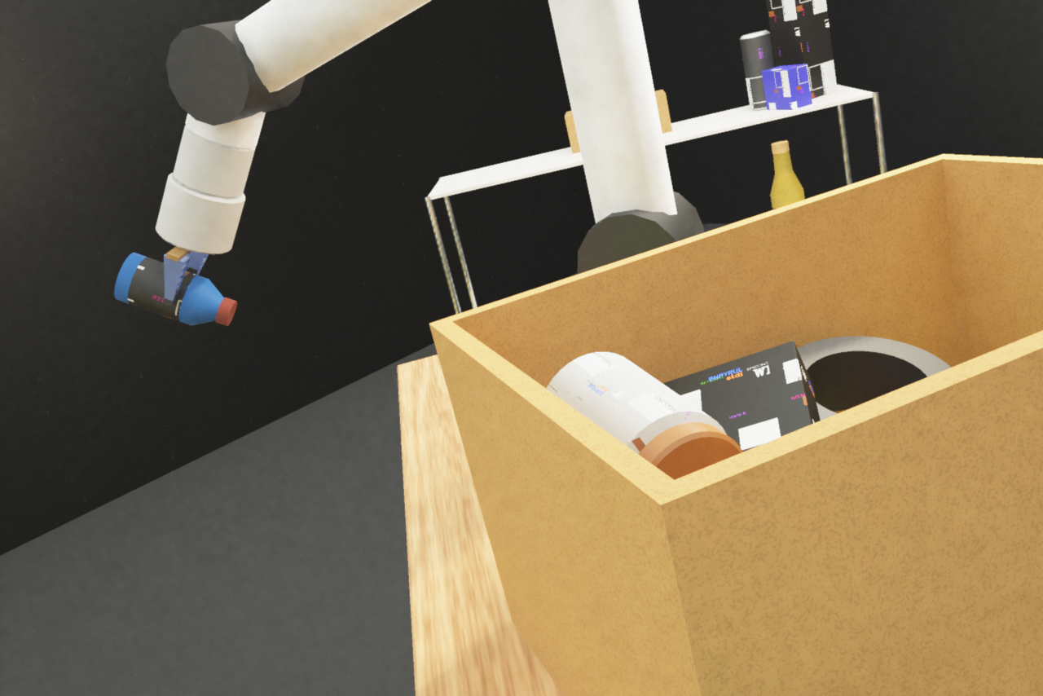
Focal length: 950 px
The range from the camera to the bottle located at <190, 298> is 104 cm.
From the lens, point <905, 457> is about 34 cm away.
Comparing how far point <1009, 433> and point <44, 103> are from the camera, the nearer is point <1009, 433>.
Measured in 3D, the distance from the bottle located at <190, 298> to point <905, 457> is 86 cm.
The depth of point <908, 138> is 390 cm.
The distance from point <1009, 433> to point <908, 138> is 392 cm.
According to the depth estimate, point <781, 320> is 66 cm from the camera.
